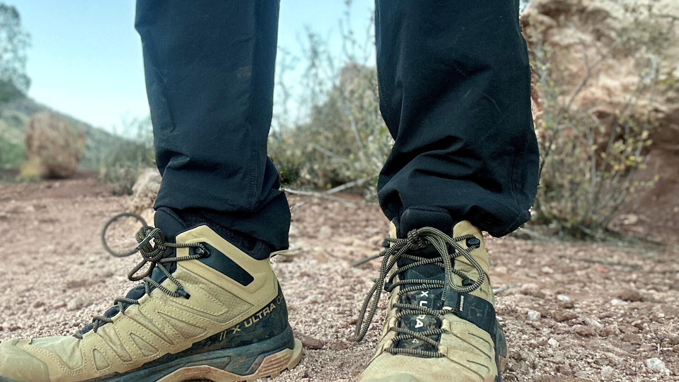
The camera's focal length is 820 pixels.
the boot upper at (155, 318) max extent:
0.265 m
